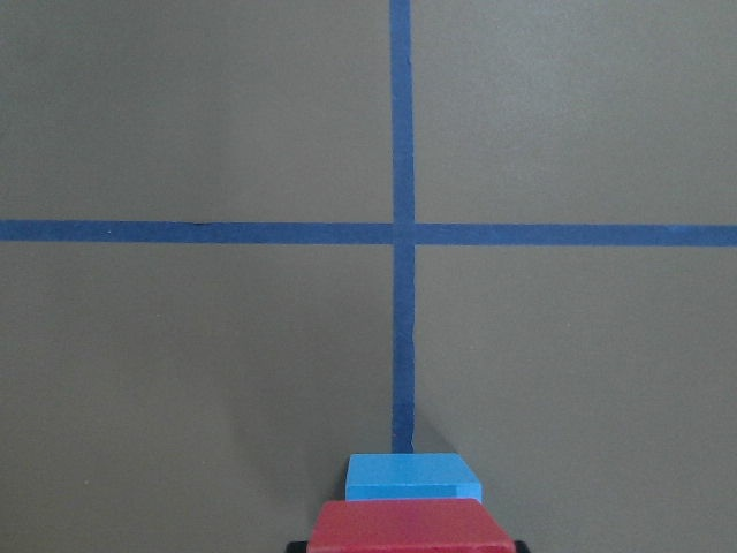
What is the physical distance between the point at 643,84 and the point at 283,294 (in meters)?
0.196

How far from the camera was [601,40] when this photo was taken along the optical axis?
0.834 ft

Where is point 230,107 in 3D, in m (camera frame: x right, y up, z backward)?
(-0.065, 0.081, -0.253)

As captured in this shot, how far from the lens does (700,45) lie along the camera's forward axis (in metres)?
0.254

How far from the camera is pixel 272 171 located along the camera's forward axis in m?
0.250

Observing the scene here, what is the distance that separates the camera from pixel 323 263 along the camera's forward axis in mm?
246

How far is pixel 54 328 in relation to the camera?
24.4 centimetres

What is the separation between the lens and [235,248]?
0.247 metres

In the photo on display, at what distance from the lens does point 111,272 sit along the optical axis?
24.6 cm

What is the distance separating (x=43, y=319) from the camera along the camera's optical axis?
0.244 metres

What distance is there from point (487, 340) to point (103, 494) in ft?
0.607

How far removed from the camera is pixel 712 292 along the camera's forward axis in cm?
24.3

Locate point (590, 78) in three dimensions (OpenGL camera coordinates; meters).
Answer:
(0.105, 0.095, -0.252)

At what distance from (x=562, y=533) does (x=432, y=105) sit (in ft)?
0.663

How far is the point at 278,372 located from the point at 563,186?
15.7cm

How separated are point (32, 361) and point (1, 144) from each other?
104mm

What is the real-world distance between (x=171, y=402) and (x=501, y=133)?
19.6 centimetres

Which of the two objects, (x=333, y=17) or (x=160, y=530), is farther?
(x=333, y=17)

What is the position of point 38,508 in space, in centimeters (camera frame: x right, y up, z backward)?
(-14.7, -10.2, -23.7)

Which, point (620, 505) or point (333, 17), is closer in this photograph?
point (620, 505)
